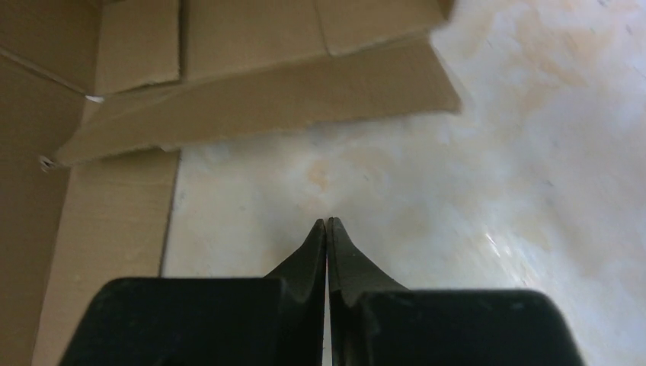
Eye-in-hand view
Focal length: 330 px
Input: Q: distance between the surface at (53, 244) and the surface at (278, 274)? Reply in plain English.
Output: Roughly 0.15 m in a straight line.
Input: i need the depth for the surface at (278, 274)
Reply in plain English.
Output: Roughly 0.09 m.
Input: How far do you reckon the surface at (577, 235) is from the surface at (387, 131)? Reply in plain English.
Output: 0.10 m
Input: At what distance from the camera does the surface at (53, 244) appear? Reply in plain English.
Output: Around 0.16 m.
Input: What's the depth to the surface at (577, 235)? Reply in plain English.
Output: Approximately 0.14 m.
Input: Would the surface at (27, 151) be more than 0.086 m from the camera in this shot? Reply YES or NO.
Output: YES
